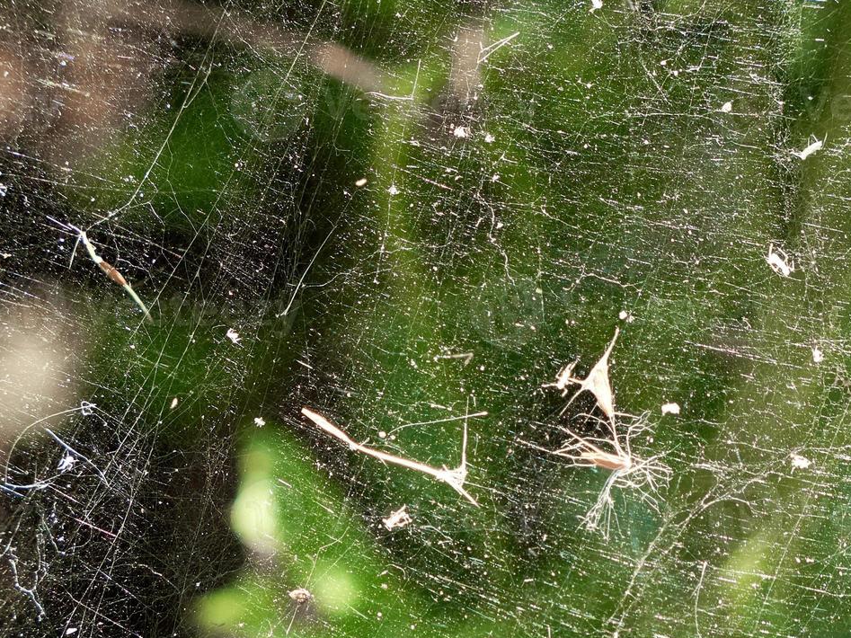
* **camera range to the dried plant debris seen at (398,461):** 0.09 meters
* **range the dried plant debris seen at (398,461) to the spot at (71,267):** 0.04 meters
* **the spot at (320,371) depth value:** 0.09 meters
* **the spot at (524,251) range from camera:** 0.09 meters
